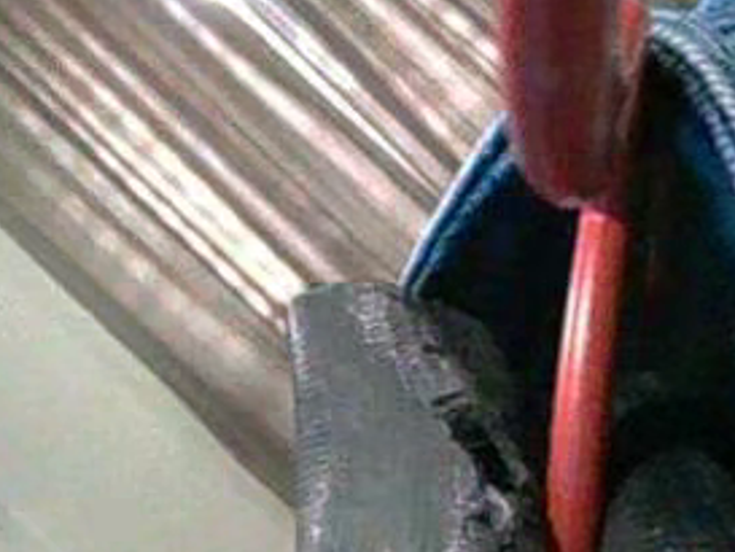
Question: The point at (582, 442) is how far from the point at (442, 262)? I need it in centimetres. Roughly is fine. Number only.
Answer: 3

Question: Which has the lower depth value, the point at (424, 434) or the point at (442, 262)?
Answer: point at (424, 434)

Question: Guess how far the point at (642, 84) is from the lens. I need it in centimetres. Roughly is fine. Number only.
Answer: 8

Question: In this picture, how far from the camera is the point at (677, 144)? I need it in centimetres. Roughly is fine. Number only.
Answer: 9

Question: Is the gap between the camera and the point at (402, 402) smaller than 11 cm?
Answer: yes

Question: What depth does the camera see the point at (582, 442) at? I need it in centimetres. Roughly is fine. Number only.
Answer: 7

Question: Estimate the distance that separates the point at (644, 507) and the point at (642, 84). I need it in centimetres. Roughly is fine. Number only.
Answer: 3

